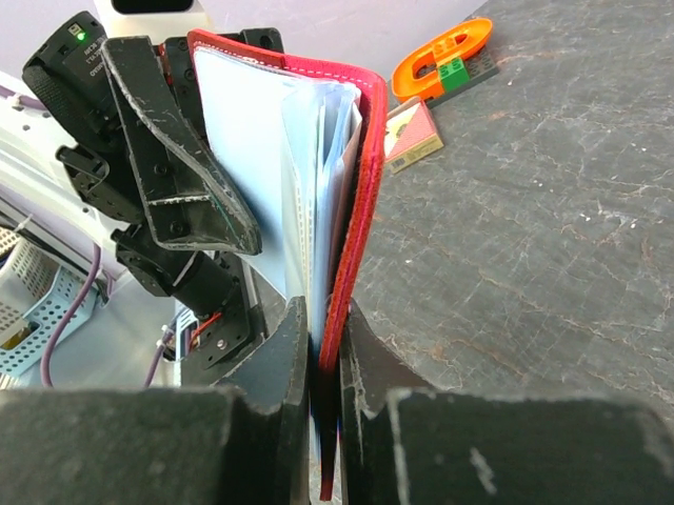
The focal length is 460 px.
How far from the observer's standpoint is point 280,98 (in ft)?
0.45

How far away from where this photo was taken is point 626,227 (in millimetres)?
322

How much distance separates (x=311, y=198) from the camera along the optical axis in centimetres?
9.1

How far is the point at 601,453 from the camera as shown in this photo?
3.1cm

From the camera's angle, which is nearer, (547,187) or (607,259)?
(607,259)

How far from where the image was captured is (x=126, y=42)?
205mm

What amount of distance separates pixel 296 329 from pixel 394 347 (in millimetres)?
273

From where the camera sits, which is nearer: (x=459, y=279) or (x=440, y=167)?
(x=459, y=279)

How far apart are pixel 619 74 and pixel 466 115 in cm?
15.4

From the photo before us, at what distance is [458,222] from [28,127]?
1.214 feet

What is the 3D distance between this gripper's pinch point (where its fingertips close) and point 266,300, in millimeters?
380

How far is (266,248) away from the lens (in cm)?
18.4

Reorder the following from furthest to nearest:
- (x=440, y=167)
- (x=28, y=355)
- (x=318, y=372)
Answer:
(x=28, y=355)
(x=440, y=167)
(x=318, y=372)

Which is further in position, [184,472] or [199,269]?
[199,269]

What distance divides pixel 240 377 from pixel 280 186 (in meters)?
0.08

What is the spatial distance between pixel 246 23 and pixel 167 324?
0.46 m

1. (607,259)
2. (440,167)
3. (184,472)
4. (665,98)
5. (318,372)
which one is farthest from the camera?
(440,167)

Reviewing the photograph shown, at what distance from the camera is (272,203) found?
0.540 ft

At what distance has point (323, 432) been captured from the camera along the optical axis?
10.5 centimetres

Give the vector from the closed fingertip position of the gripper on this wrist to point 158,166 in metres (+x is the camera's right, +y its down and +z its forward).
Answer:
(-0.083, -0.059, 0.069)

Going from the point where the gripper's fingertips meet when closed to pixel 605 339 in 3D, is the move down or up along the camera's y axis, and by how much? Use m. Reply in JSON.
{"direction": "down", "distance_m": 0.036}

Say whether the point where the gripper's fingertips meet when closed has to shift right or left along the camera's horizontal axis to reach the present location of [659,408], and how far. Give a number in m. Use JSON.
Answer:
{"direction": "right", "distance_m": 0.176}

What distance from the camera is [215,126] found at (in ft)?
0.60

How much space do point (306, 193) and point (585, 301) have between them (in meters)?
0.28

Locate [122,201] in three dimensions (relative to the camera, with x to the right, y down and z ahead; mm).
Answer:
(-163, -39, 344)

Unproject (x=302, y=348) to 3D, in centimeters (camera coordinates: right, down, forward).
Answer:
(-0.7, 2.1, 9.9)

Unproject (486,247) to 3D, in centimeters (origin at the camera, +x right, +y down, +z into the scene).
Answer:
(12.5, -0.4, 38.3)
